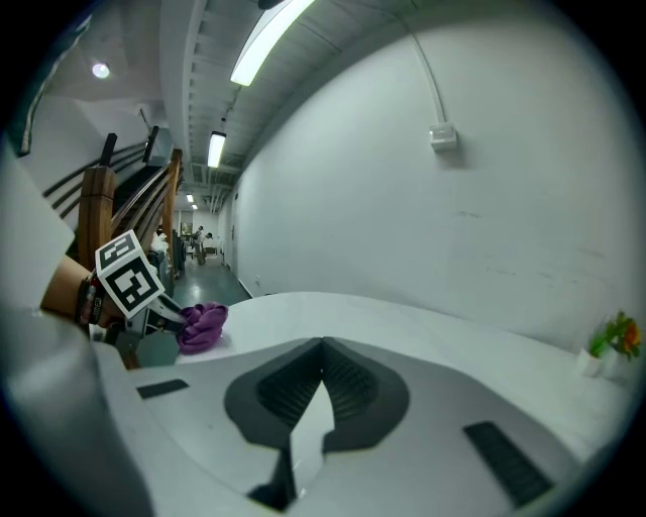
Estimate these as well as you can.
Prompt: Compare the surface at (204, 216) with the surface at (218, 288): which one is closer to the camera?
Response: surface at (218, 288)

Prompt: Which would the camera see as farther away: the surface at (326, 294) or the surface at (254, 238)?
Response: surface at (254, 238)

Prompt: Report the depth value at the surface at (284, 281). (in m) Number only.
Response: 1.21

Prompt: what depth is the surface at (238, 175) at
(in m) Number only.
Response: 2.84

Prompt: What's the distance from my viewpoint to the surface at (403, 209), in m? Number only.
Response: 0.51

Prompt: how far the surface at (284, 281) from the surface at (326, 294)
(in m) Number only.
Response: 0.73

